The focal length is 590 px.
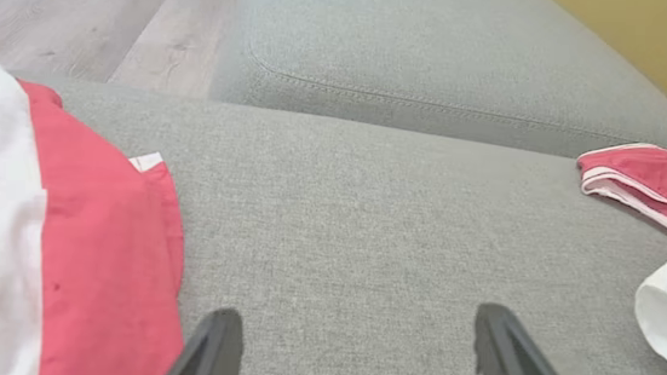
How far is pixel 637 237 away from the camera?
326 millimetres

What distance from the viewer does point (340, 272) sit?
0.252 metres

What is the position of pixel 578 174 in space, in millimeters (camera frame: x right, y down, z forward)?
(168, -9, 405)

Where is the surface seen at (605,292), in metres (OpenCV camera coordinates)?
(0.130, 0.050, 0.273)

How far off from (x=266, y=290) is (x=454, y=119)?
0.404 meters

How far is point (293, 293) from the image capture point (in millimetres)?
236

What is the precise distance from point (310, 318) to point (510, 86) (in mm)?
471

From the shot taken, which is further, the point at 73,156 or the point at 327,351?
the point at 73,156

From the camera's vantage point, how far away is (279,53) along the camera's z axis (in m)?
0.609

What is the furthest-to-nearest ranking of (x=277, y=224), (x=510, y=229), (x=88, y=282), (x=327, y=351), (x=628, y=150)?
(x=628, y=150), (x=510, y=229), (x=277, y=224), (x=327, y=351), (x=88, y=282)

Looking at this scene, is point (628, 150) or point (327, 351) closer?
point (327, 351)

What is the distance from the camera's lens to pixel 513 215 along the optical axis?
0.324 meters

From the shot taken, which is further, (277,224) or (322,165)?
(322,165)

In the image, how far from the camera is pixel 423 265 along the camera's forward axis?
26.6 centimetres

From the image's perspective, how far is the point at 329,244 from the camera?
0.268 metres

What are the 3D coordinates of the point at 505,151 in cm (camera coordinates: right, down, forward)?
(12.2, -2.5, 42.2)

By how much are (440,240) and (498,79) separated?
0.386 meters

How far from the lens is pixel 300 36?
24.78 inches

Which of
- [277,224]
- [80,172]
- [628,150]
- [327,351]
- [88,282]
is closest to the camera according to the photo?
[88,282]

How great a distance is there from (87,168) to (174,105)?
0.498ft

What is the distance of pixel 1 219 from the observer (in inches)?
7.68

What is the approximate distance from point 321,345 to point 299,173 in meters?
0.131

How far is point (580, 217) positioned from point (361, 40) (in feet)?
1.180
